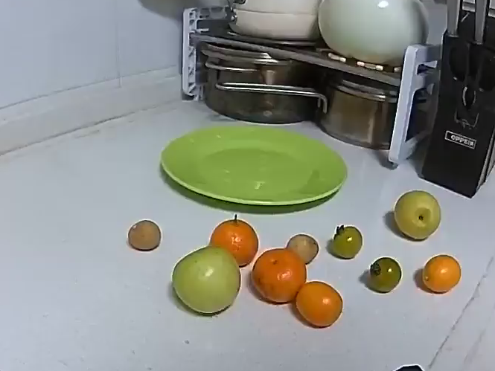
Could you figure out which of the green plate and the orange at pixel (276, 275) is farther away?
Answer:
the green plate
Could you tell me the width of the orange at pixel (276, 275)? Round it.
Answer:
4 cm
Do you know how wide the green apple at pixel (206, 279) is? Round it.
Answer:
5 cm
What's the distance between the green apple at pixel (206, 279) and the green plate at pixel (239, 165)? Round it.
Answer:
27 cm
